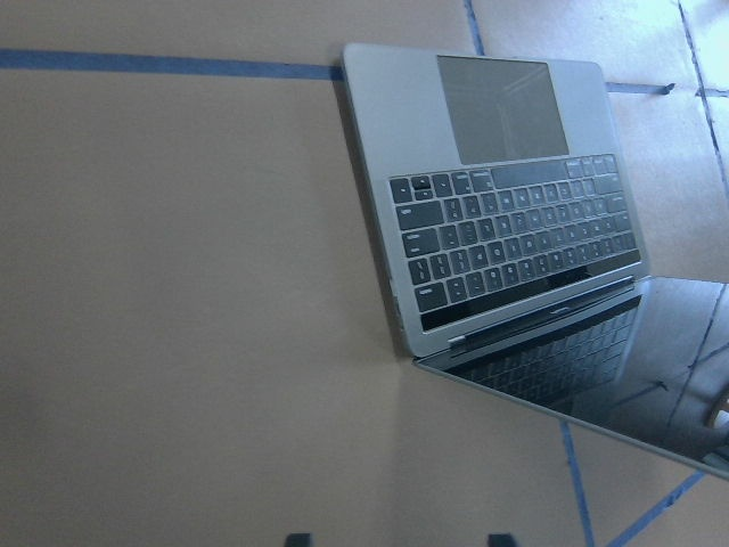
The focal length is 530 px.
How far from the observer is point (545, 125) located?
0.448 meters

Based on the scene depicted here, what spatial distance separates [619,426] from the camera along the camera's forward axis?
9.31 inches

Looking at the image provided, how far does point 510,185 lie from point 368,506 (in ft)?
0.836

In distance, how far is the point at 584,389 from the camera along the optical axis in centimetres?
27.9

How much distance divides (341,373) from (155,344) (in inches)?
4.19

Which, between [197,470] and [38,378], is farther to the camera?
[197,470]

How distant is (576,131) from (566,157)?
34 mm

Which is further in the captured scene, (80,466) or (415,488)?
(415,488)

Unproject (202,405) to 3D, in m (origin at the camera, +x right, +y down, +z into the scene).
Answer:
(-0.082, 0.065, 0.268)

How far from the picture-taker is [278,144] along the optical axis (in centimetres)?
31.4

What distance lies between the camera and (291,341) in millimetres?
300

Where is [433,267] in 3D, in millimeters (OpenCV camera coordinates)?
(46, -6, 356)

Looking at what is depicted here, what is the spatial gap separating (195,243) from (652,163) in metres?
0.487

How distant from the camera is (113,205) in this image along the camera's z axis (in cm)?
25.9

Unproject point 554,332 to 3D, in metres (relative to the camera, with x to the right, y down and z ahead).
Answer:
(0.135, 0.040, 0.379)

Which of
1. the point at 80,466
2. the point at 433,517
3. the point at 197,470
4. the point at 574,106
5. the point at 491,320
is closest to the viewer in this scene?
the point at 80,466

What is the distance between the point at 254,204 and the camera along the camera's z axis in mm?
300

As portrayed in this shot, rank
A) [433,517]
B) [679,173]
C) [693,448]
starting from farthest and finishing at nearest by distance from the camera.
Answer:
[679,173] → [433,517] → [693,448]

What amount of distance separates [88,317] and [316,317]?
11.9cm

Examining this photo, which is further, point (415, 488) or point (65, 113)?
point (415, 488)

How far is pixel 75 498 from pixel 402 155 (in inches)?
10.43

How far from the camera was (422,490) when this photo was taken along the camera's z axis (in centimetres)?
33.3

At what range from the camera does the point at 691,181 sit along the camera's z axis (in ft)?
1.958
